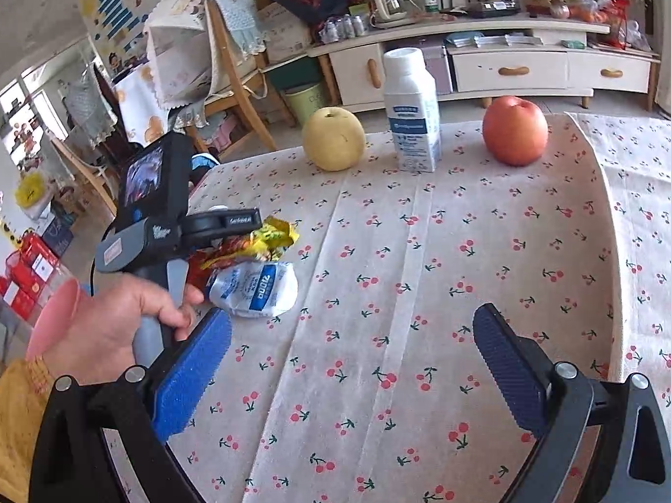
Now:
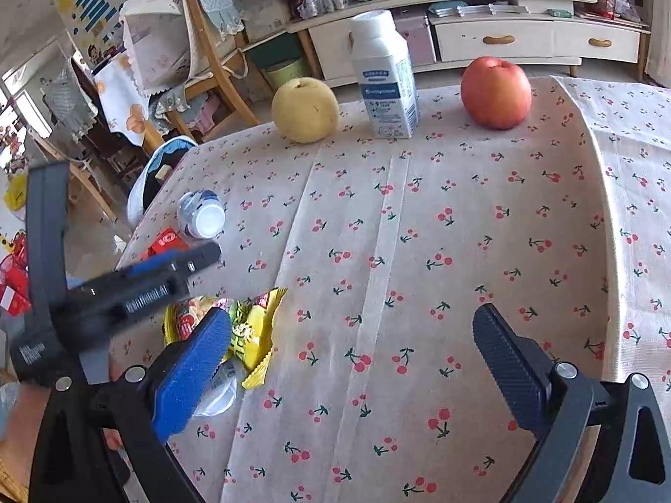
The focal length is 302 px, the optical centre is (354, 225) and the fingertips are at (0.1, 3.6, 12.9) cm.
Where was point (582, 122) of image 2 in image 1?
[594, 159]
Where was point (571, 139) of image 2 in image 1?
[583, 176]
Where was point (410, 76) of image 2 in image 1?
[436, 113]
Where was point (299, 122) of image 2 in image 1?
[327, 151]
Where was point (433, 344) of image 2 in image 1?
[455, 364]
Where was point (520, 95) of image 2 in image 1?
[537, 134]
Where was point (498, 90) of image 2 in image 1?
[517, 129]
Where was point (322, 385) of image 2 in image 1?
[349, 400]
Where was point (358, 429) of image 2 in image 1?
[382, 441]
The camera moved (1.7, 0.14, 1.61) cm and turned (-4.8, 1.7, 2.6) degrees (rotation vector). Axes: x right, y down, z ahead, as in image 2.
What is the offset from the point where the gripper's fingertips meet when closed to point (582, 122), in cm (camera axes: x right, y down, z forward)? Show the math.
Match in image 1: (594, 159)
Lens distortion: too large to triangulate
Estimated depth ~ 21.3 cm
Right of the camera ~ 21.7 cm
Down from the camera ~ -9.7 cm
Offset = (right, down, depth) - fingertips = (21.7, -9.7, 21.3) - (0.1, 3.6, 12.9) = (21.6, -13.3, 8.4) cm
Between the fingers? no
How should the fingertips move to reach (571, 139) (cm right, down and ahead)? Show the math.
Match in image 1: (583, 176)
Lens distortion: too large to triangulate
Estimated depth ~ 23.2 cm
Right of the camera ~ 21.3 cm
Down from the camera ~ -8.4 cm
Offset = (right, down, depth) - fingertips = (21.3, -8.4, 23.2) - (0.1, 3.6, 12.9) = (21.2, -12.0, 10.3) cm
Between the fingers? no
